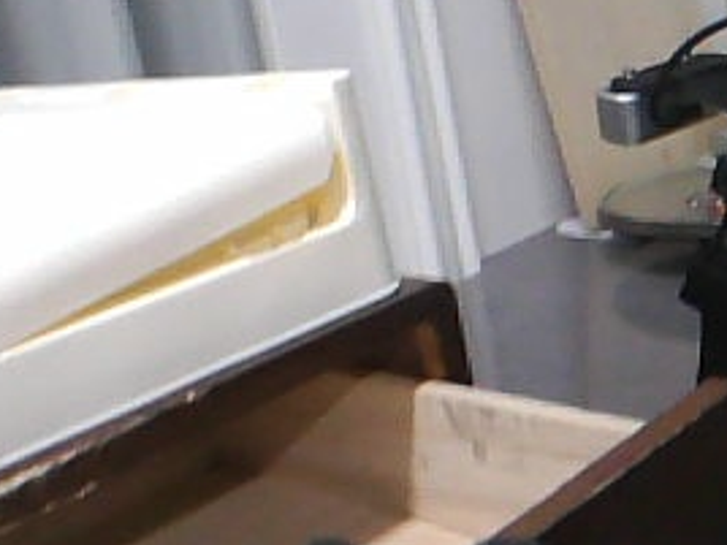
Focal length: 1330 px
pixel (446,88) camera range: 1154mm
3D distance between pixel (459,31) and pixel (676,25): 276mm
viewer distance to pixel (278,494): 482mm
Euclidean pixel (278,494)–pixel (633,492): 193mm
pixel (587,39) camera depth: 1245mm
